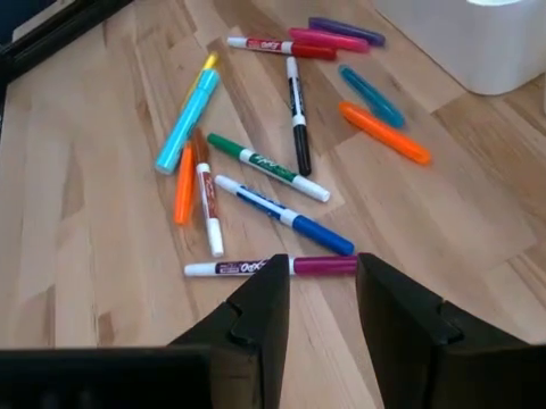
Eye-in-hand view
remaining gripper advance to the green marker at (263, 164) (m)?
0.196 m

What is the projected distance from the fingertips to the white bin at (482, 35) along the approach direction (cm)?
14.3 cm

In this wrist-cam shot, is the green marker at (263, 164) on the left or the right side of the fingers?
Left

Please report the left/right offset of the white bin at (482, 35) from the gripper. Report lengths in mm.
Right by 103 mm

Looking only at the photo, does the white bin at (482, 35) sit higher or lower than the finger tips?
Higher

